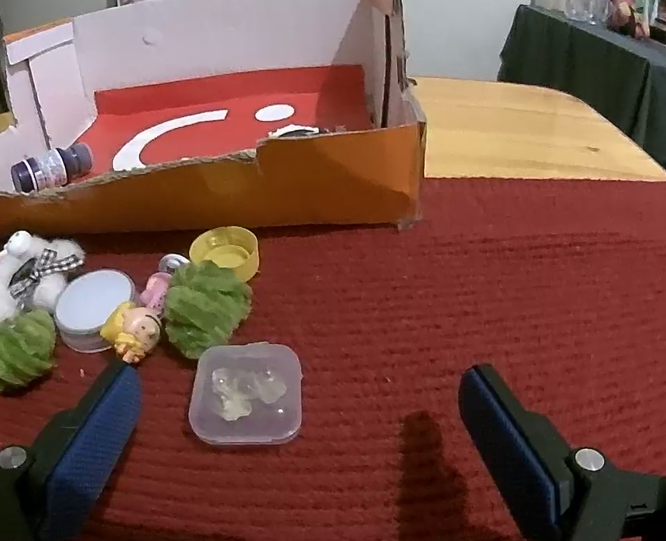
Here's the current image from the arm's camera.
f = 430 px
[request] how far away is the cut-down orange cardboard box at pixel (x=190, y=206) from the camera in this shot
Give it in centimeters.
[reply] I'd say 18.9 centimeters.
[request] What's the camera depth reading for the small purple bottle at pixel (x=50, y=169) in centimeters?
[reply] It's 22.9 centimeters away.
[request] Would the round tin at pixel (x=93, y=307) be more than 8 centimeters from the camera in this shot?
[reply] yes
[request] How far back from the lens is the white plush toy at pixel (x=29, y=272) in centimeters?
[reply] The depth is 17.0 centimeters.
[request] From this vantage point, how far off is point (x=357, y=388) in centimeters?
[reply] Approximately 14.4 centimeters.
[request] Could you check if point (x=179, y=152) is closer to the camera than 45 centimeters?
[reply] yes
